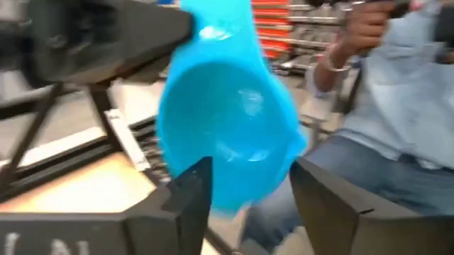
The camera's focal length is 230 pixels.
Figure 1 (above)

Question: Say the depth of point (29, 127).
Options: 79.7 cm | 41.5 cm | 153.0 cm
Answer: 41.5 cm

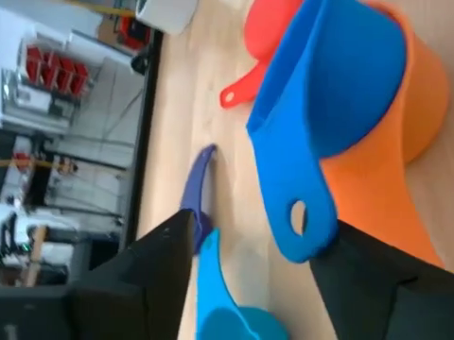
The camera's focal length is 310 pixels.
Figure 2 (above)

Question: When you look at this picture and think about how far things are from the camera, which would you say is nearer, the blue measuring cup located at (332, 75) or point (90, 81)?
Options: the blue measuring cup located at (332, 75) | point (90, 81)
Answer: the blue measuring cup located at (332, 75)

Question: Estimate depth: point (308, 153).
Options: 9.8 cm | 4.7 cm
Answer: 9.8 cm

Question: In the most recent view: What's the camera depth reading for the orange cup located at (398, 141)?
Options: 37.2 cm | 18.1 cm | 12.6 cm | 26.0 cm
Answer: 12.6 cm

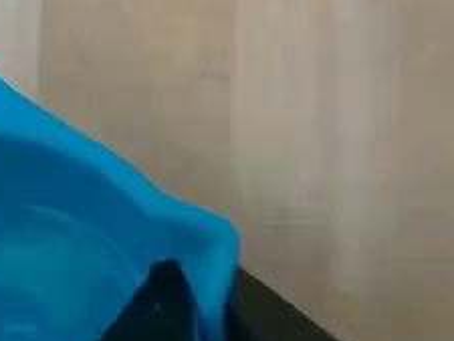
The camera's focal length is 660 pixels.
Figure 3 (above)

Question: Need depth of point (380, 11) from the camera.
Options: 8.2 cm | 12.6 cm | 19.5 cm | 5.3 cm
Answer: 12.6 cm

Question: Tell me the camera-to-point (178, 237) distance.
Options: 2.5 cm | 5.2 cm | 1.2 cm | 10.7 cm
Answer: 10.7 cm

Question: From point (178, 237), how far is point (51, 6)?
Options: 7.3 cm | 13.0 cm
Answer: 7.3 cm

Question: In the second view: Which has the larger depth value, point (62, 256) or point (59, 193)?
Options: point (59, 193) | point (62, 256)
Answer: point (59, 193)

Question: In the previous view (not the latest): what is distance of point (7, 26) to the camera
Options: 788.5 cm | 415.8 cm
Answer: 415.8 cm

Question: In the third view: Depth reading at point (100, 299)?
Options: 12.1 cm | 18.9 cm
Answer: 12.1 cm

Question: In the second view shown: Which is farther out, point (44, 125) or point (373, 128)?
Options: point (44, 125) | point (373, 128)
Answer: point (44, 125)

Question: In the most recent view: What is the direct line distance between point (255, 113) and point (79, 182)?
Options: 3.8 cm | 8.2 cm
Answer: 3.8 cm

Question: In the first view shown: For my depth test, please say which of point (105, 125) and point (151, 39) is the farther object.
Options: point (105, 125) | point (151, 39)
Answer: point (105, 125)

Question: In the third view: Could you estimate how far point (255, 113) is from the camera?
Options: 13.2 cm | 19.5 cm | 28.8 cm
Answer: 13.2 cm

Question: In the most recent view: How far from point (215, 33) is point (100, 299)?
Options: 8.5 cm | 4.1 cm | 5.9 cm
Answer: 5.9 cm

